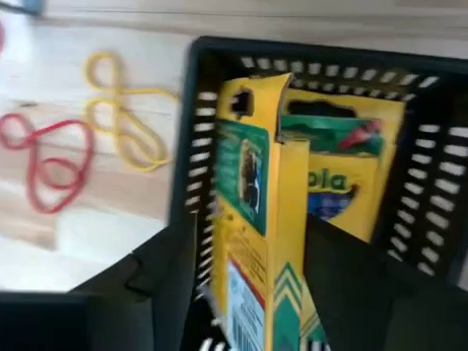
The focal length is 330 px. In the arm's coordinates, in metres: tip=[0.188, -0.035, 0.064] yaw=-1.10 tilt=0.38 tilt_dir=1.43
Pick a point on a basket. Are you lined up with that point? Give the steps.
Basket: pixel (458, 92)
Spot straight below the gripper: (248, 224)
Offset right in the image ≈ 0.070 m
Offset up in the image ≈ 0.045 m
Image right, in the arm's axes = (cos(yaw), sin(yaw)) = (cos(-1.10), sin(-1.10)) = (0.454, -0.891)
Image up, in the arm's axes = (-sin(yaw), cos(yaw)) = (0.891, 0.454)
Move = offset right × image right + offset up × image up = 0.070 × (0.454, -0.891) + 0.045 × (0.891, 0.454) = (0.072, -0.042) m
New position = tip + move = (0.188, -0.035) + (0.072, -0.042) = (0.260, -0.077) m
Length of the move = √(0.072² + (-0.042)²) = 0.083 m
Lined up (within 0.02 m)? 0.083 ≥ 0.02, so no
